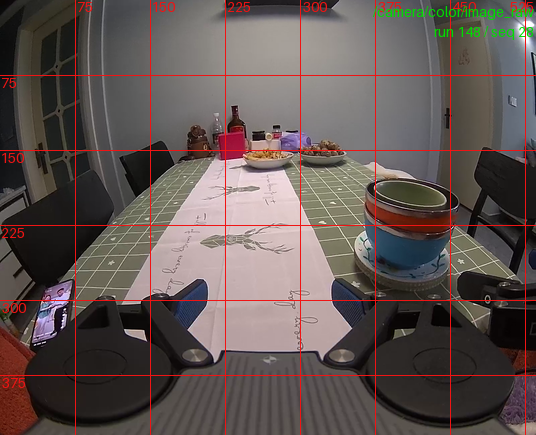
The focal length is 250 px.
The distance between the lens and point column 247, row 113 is 49.3 inches.
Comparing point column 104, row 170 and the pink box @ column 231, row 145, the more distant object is point column 104, row 170.
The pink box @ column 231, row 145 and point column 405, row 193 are 35.9 inches apart.
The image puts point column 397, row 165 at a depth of 57.2 inches.
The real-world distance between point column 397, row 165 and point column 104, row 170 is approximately 73.9 inches.
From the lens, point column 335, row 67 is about 46.3 inches away.
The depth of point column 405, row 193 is 12.1 inches.
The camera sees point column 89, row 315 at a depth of 2.8 inches.
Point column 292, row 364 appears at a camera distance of 2.3 inches.
